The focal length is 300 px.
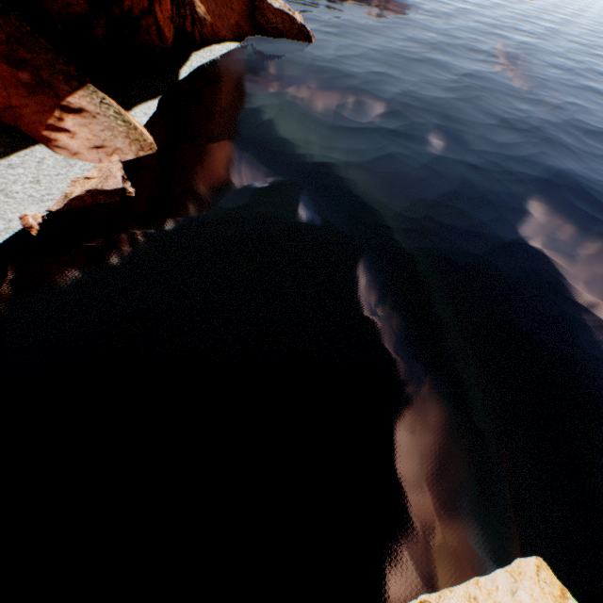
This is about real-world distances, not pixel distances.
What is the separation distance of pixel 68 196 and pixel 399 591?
1399 centimetres

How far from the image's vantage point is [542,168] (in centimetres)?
1869

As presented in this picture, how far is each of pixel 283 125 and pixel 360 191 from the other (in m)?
6.41

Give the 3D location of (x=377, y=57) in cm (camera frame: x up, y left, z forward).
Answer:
(2220, -689, 2738)

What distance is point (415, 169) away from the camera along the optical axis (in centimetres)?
1591

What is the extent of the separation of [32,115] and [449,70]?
110 feet

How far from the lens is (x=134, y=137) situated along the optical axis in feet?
41.3

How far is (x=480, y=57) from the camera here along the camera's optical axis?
3422 centimetres

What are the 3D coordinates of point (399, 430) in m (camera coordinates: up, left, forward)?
(-3.22, -2.47, 7.56)

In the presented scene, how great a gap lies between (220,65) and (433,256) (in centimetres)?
1930

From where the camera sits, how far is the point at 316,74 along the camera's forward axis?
21.9 metres

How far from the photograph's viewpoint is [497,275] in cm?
1177

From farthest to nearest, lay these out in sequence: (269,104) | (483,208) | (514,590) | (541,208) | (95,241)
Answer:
1. (269,104)
2. (541,208)
3. (483,208)
4. (95,241)
5. (514,590)

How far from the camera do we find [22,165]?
1027 cm

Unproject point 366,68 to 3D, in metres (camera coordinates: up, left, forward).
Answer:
(19.20, -5.39, 24.83)

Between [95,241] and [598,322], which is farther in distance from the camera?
[598,322]

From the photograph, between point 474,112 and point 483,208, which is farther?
point 474,112

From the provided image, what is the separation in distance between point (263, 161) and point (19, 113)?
8905 mm

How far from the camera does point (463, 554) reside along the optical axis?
20.5 feet

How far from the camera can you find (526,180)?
17.3 meters

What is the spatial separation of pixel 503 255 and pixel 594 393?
5839 millimetres

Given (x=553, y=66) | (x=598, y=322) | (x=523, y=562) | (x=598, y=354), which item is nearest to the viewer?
(x=523, y=562)

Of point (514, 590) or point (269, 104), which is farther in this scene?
point (269, 104)
